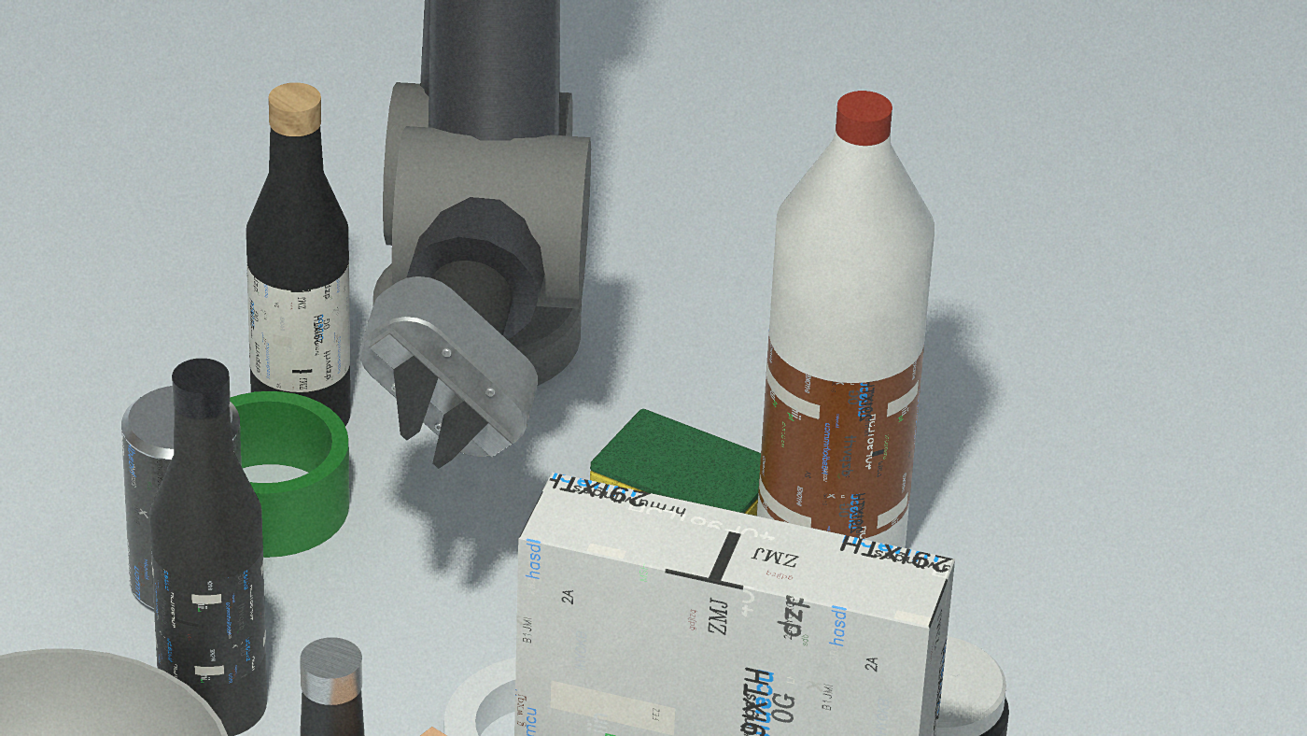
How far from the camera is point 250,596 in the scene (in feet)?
7.510

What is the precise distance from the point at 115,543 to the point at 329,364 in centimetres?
16.7

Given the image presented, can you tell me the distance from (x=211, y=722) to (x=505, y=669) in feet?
0.588

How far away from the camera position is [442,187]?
7.822ft

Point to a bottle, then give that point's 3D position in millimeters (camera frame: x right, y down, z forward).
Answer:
(299, 263), at (-206, -60, 2461)

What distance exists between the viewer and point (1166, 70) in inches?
114.09

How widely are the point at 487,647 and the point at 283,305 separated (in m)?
0.243

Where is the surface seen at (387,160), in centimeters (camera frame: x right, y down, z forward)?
(-15.7, -12.3, 250.7)

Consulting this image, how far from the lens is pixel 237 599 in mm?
2282

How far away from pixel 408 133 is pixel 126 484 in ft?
0.836

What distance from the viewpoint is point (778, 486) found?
2425mm

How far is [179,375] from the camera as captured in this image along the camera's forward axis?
2219 mm

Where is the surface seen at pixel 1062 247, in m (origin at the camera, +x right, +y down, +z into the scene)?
(0.264, -0.078, 2.731)

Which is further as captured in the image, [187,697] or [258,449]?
[258,449]

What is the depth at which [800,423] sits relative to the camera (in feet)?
7.825

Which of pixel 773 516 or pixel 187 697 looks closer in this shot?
pixel 187 697

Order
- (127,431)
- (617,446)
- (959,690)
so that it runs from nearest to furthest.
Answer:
(959,690) → (127,431) → (617,446)

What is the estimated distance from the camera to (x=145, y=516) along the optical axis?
2375 mm
